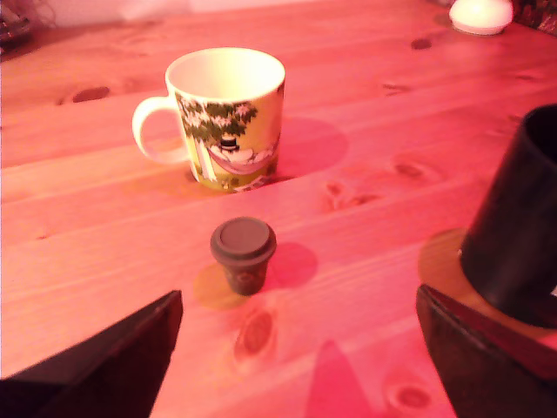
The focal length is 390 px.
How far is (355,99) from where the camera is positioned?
0.41 meters

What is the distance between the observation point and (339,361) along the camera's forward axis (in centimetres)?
20.7

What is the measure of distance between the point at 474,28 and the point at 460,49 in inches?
2.38

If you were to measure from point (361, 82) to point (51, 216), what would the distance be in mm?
332

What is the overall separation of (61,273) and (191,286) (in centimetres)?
8.2

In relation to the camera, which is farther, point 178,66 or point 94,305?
point 178,66

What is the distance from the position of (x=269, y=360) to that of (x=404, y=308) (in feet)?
0.28

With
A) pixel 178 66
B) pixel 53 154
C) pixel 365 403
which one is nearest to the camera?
pixel 365 403

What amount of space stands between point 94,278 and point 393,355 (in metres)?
0.18

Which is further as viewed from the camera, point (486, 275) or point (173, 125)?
point (173, 125)

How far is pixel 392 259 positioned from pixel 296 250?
0.06 metres

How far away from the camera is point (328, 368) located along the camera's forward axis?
20.4 cm

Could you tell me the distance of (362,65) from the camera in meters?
0.47

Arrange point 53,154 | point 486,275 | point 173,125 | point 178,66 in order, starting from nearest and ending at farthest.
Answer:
point 486,275 → point 178,66 → point 53,154 → point 173,125

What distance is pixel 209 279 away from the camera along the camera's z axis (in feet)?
0.80

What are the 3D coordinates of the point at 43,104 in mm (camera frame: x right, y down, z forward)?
(-232, -103, 394)

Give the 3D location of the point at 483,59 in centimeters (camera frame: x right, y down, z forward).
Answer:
(25.4, -18.4, 49.0)

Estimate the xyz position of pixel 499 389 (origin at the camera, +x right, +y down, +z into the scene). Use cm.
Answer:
(4.9, 4.0, 8.8)

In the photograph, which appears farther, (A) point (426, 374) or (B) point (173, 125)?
(B) point (173, 125)

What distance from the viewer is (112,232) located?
0.27 m

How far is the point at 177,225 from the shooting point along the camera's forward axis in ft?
0.91

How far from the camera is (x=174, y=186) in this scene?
30.6 cm

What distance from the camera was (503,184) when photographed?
20.6 centimetres
